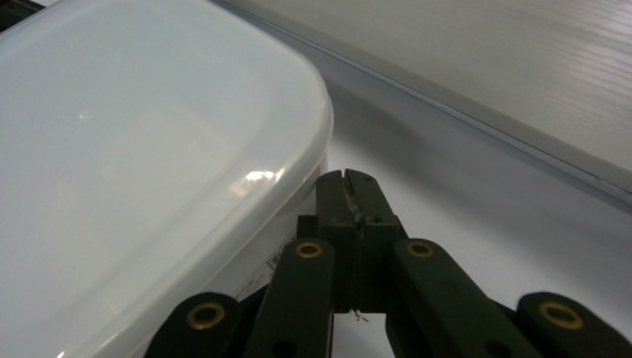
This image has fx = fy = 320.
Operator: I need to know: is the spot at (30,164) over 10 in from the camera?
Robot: nope
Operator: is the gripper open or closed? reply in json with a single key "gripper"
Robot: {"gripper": "closed"}
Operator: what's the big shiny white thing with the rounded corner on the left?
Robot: looks like a plastic container
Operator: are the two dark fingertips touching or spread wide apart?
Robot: touching, or nearly so
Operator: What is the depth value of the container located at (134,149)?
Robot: 6.6 in
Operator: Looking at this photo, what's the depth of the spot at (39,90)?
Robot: 7.7 in
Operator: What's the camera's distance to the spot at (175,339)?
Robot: 2.0 in
